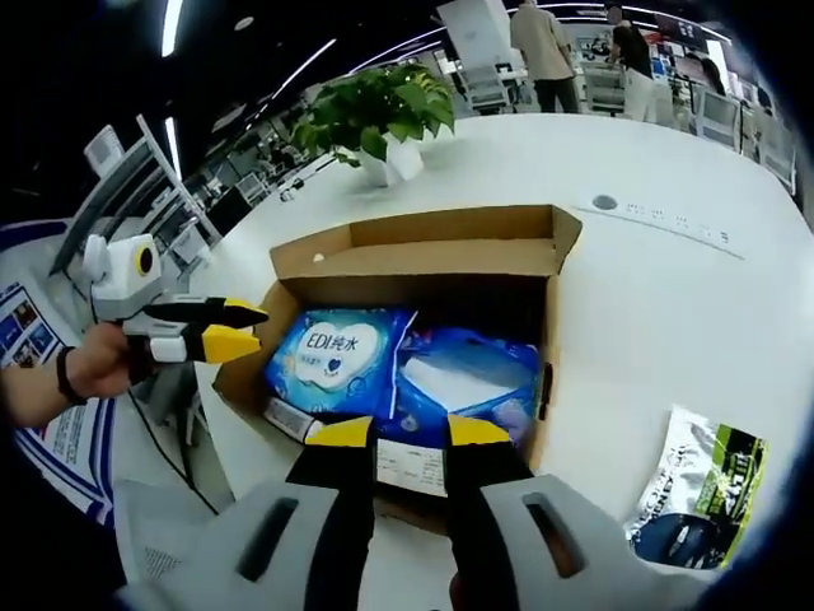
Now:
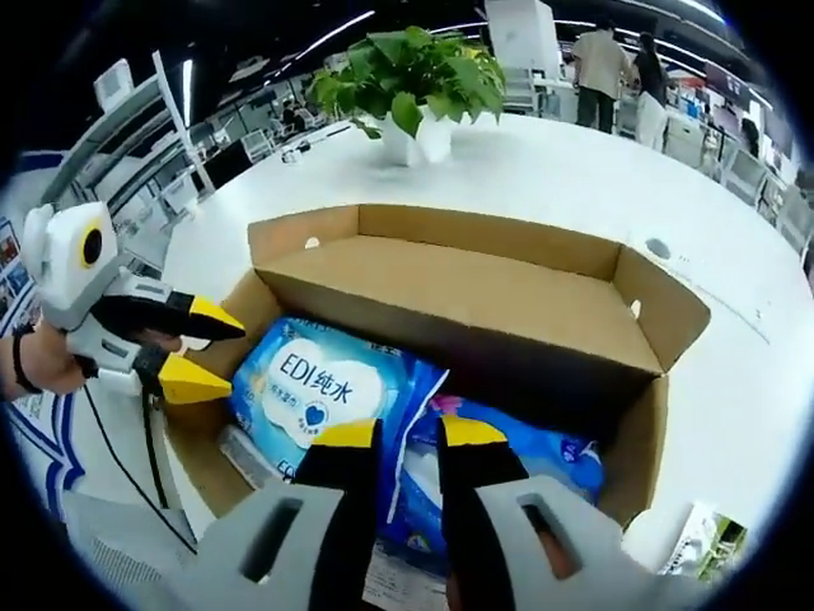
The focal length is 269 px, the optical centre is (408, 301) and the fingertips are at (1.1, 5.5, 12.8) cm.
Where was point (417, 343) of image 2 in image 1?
[397, 299]
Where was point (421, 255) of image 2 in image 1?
[401, 249]
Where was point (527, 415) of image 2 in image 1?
[480, 329]
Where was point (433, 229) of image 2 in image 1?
[410, 230]
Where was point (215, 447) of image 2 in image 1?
[259, 416]
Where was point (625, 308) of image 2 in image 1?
[552, 250]
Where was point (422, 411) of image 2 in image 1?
[405, 336]
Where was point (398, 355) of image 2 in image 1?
[385, 311]
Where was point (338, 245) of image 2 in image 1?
[338, 255]
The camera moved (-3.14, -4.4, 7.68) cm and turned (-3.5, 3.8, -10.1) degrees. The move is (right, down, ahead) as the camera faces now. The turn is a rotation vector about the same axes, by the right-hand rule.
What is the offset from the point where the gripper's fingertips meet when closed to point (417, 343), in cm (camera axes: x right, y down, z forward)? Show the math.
In image 1: (397, 299)
Lens distortion: small
Without the rotation = (397, 299) rotated by (3.5, -3.8, 10.1) degrees = (381, 279)
Disparity in y = 279 − 343 = -64 px
Pixels from centre = 279 − 301 = -22 px
Depth = (focal length × move down − pixels from centre × move ahead) ÷ disparity = (269 × (-4.4) − (-22) × 7.68) ÷ (-64) = (-1183.6 − (-168.96)) ÷ (-64) = -1014.64 ÷ (-64) = 15.9 cm
Right of the camera = (x − centre x) × depth ÷ focal length = (417 − 408) × 15.9 ÷ 269 = 0.5 cm
Down from the camera = (y − centre y) × depth ÷ focal length = (343 − 301) × 15.9 ÷ 269 = 2.5 cm
From the fingertips = (right, down, depth) − fingertips = (0.5, 2.5, 15.9) − (1.1, 5.5, 12.8) = (-0.6, -3.0, 3.1) cm
Is that point where the fingertips would close? no
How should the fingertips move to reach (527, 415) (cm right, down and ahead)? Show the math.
In image 1: (480, 329)
Lens distortion: too large to triangulate
Depth by eye ≈ 13.3 cm
Right of the camera ≈ 6.8 cm
Down from the camera ≈ 6.5 cm
From the fingertips = (right, down, depth) − fingertips = (6.8, 6.5, 13.3) − (1.1, 5.5, 12.8) = (5.7, 1.0, 0.5) cm
Is that point where the fingertips would close? no
